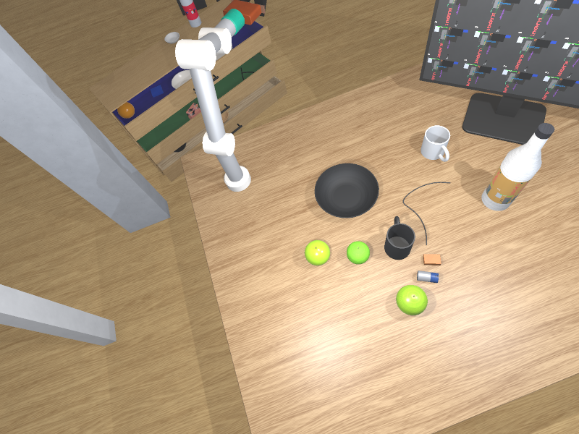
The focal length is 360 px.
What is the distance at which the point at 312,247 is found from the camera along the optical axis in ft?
3.181

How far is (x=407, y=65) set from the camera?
2.239 m

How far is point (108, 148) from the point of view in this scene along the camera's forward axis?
1.521m

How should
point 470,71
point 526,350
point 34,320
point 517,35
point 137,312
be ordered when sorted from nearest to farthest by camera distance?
point 526,350, point 517,35, point 470,71, point 34,320, point 137,312

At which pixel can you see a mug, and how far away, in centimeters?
(436, 149), 105.9 centimeters

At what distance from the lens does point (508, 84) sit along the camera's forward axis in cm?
101.7

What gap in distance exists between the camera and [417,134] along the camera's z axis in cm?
115.7

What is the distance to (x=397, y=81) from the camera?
1.271 metres

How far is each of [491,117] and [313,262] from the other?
736 mm

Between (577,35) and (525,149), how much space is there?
0.309m

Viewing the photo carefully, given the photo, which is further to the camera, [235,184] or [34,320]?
[34,320]

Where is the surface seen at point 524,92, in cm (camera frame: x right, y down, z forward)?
(66.6, -35.4, 101.8)

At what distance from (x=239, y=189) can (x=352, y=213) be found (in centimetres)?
36.5

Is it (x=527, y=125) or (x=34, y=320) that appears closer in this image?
(x=527, y=125)

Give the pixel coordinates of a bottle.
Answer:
(516, 171)

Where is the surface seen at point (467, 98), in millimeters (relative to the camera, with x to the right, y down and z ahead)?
(592, -395, 1190)

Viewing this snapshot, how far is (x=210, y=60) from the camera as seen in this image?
832mm

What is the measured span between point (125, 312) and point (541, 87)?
1.906 m

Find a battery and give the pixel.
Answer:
(428, 276)

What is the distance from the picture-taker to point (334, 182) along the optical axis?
3.656 ft
